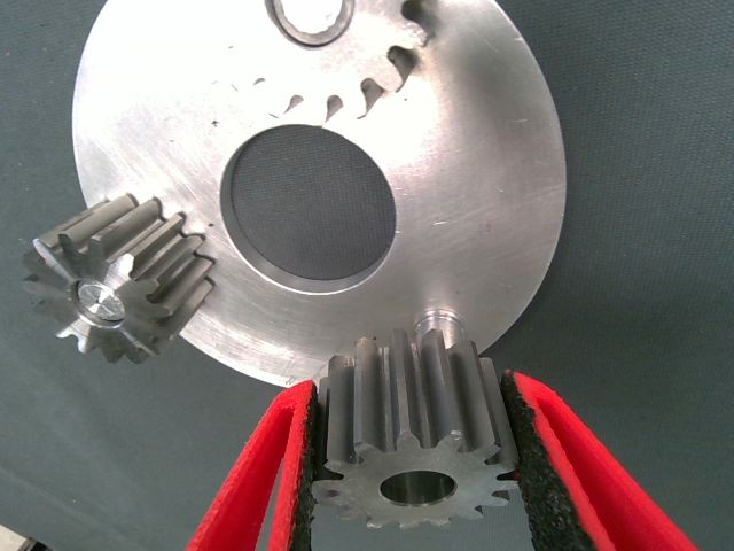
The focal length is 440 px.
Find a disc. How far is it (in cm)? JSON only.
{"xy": [434, 86], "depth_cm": 9.9}
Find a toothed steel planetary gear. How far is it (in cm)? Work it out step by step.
Pixel: (118, 276)
Opposite edges: (83, 212), (162, 349)
Span in the image = √((162 - 83)² + (349 - 212)²) = 158 px
True span ≈ 3.9 cm
Depth = focal length × true span / span in the image = 440 × 3.9 / 158 = 10.9 cm
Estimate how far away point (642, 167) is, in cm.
10.7
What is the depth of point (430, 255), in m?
0.122
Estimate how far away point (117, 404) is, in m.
0.179
